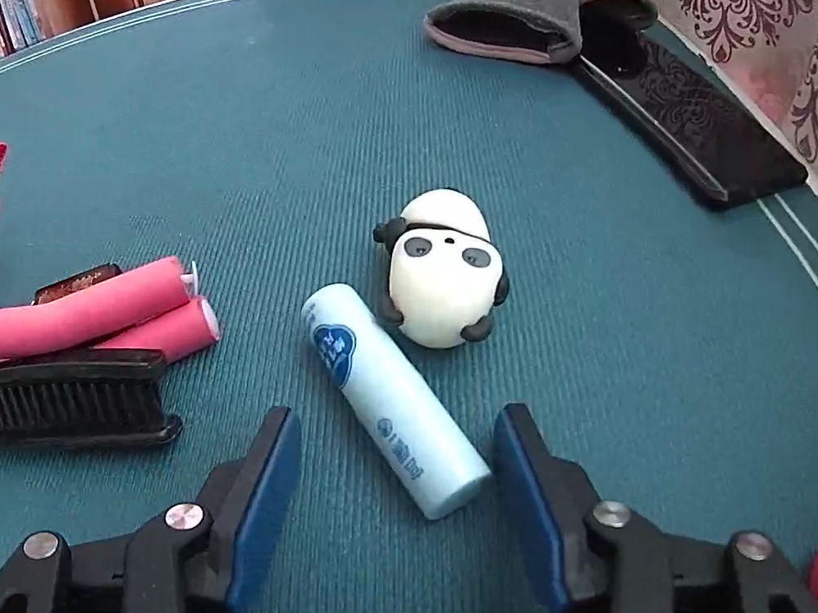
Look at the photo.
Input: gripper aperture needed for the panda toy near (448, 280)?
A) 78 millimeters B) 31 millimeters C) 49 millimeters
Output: B
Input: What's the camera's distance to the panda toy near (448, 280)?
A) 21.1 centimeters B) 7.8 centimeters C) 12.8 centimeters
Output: C
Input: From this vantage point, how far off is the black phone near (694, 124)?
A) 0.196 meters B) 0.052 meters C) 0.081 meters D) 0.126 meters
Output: A
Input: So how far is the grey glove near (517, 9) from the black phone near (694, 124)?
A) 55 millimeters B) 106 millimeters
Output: B
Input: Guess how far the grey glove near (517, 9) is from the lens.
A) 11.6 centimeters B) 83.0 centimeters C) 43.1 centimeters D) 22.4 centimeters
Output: D
